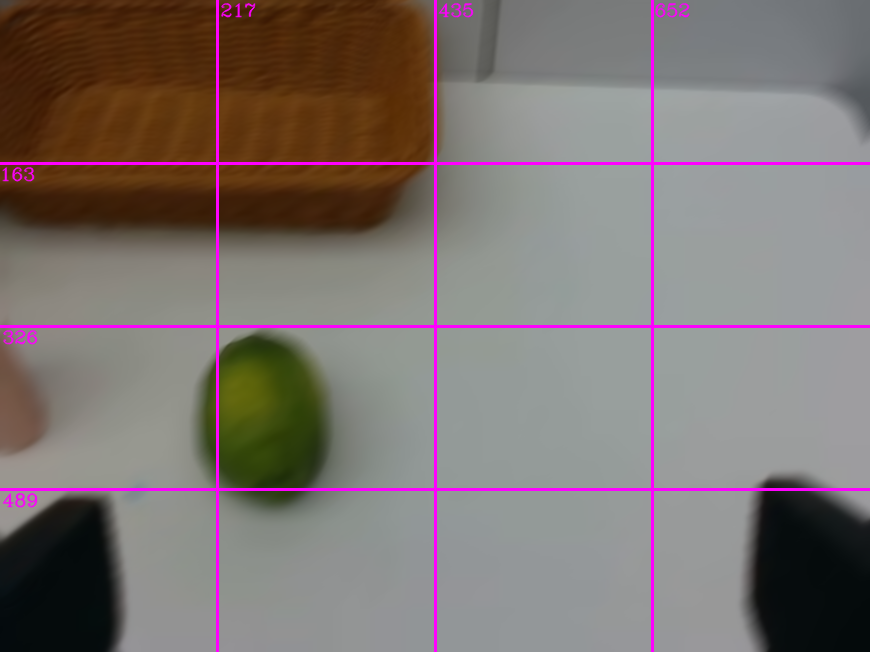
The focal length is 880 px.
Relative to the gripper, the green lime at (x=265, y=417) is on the left.
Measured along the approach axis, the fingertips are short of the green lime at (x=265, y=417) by 23.8 centimeters.
